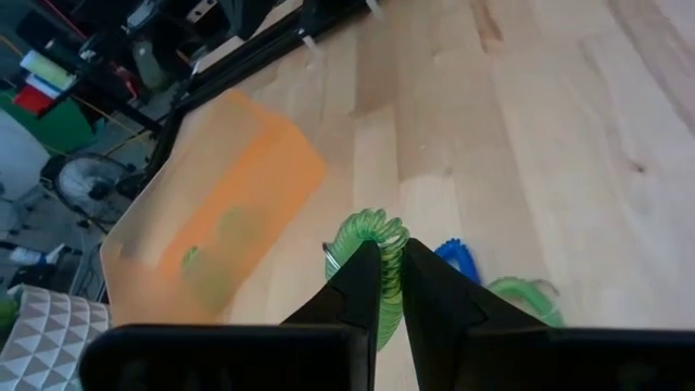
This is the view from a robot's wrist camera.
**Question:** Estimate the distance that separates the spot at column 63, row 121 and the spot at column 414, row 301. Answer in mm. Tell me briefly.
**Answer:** Best guess: 4650 mm.

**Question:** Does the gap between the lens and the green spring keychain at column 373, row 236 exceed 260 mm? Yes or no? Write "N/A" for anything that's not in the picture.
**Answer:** no

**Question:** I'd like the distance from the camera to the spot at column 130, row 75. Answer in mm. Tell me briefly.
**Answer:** 3480 mm.

